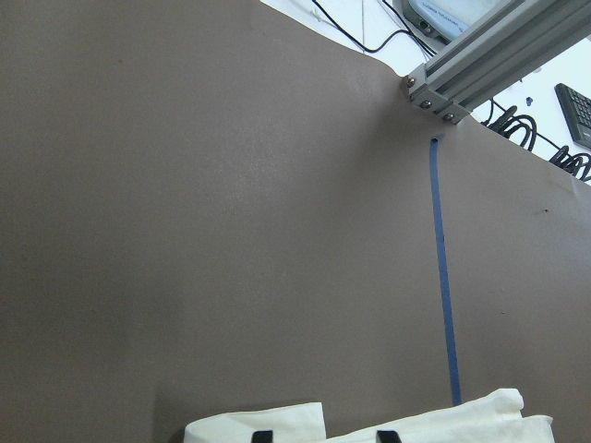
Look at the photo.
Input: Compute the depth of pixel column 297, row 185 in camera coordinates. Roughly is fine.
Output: Roughly 308 millimeters from the viewpoint.
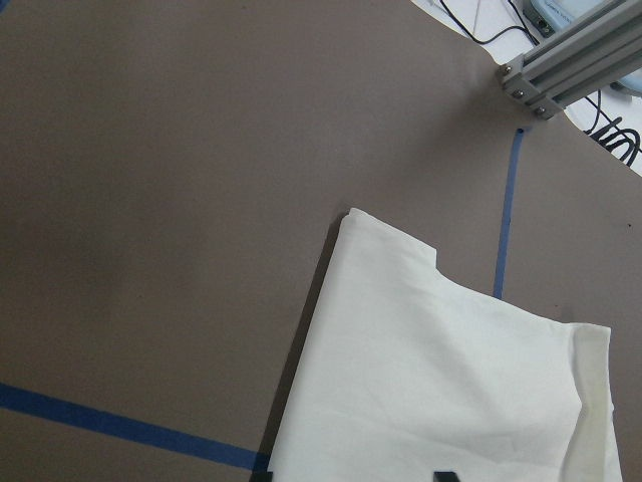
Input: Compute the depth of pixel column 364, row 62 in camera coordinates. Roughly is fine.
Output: Roughly 382 millimeters from the viewpoint.
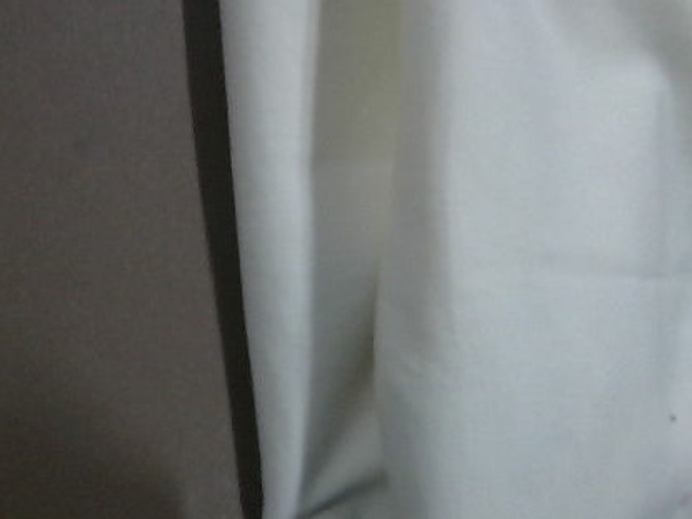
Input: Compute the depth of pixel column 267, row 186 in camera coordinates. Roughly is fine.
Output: Roughly 153 millimeters from the viewpoint.
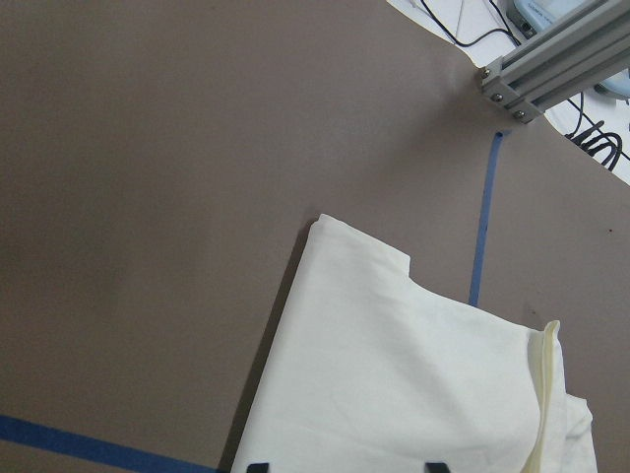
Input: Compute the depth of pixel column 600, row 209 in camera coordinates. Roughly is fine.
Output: Roughly 505 millimeters from the viewpoint.
